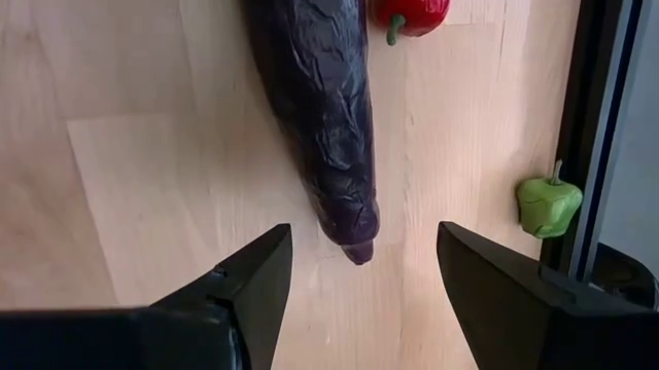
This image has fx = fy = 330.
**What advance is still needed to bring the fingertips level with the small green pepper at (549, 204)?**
about 0.065 metres

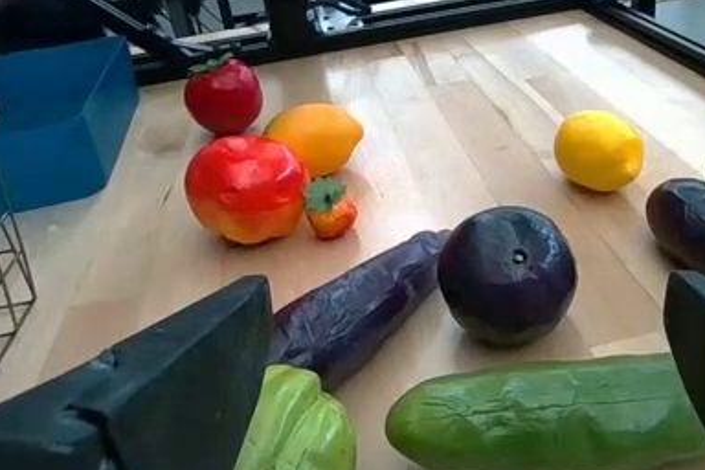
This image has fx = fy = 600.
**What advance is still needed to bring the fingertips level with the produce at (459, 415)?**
about 0.086 metres

